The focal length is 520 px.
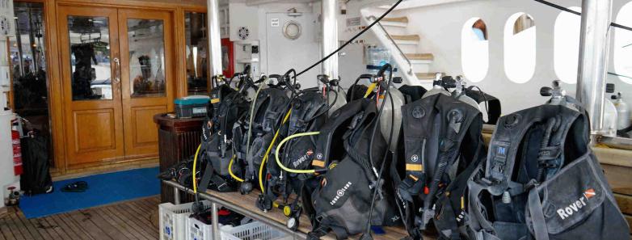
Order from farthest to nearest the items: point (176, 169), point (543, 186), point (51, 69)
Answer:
point (51, 69)
point (176, 169)
point (543, 186)

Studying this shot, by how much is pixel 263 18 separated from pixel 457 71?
268cm

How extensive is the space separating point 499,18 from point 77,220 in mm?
5073

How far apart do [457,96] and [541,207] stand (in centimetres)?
62

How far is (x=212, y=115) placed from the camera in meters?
3.13

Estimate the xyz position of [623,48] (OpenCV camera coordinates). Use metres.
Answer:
(3.16, -0.73, 5.33)

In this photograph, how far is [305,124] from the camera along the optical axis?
95.6 inches

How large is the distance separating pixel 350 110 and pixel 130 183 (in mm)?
4537

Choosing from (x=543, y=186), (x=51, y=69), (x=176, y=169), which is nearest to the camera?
(x=543, y=186)

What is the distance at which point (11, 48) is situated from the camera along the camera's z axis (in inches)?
237

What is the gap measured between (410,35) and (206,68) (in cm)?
290

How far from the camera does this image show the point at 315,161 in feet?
7.04

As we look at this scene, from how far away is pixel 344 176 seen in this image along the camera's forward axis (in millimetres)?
2014

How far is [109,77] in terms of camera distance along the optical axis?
663cm

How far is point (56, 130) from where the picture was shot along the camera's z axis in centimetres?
620

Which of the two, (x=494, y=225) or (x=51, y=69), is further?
(x=51, y=69)

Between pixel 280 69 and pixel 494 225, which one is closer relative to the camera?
pixel 494 225

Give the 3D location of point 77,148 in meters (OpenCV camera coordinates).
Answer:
(-2.94, 0.35, 6.43)

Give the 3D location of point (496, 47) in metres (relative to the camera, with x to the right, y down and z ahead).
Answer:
(2.23, -0.90, 6.41)

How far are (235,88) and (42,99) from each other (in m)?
4.03

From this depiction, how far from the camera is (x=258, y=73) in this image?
22.6 feet

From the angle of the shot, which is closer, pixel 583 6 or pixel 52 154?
pixel 583 6

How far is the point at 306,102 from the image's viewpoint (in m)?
2.50
